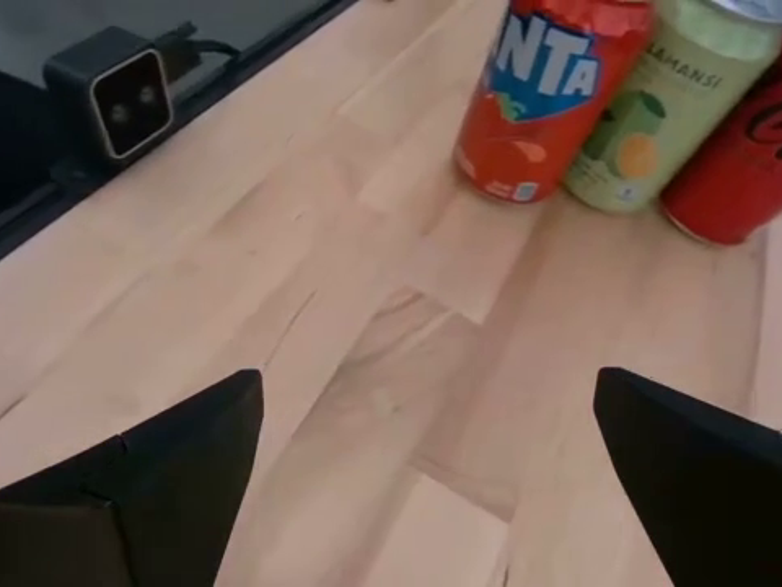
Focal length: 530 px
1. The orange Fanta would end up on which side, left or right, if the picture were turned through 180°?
left
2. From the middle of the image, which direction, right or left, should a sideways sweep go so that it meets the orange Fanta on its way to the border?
right
